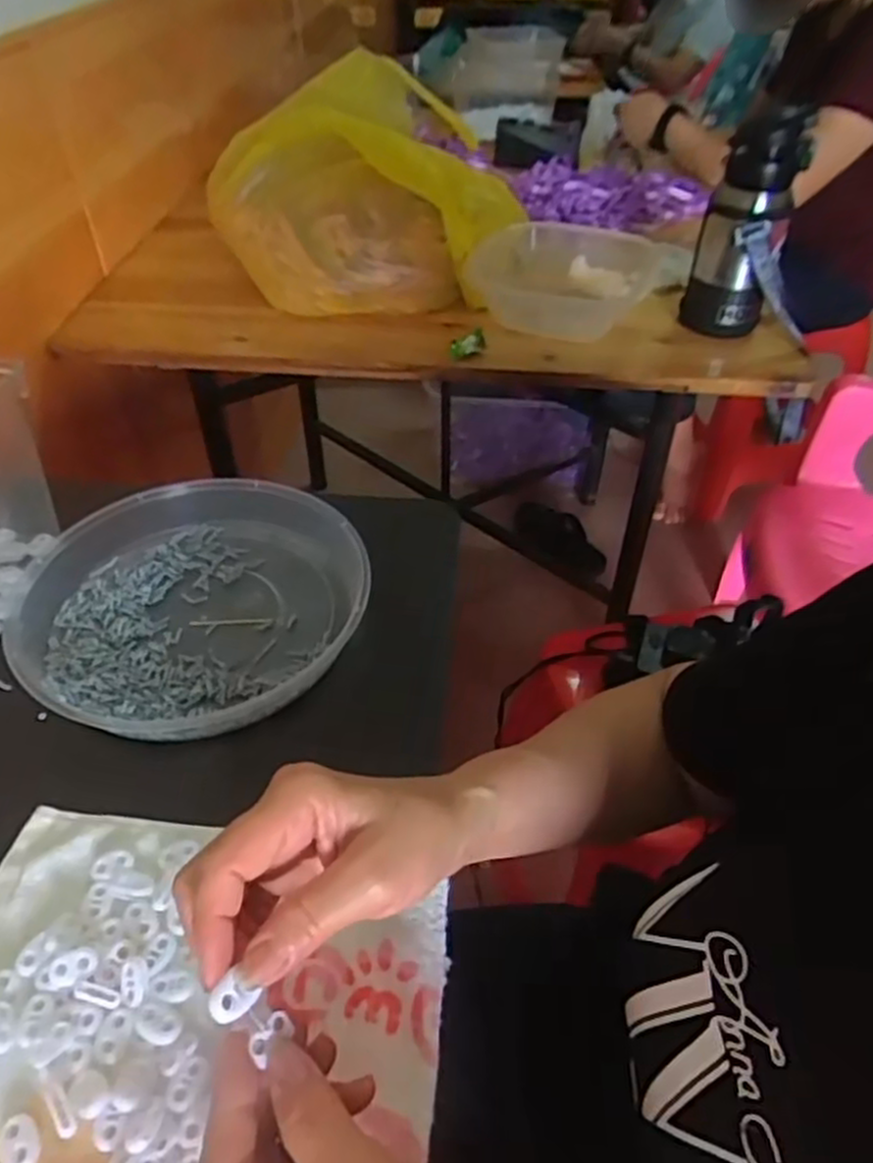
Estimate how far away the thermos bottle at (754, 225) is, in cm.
84.3
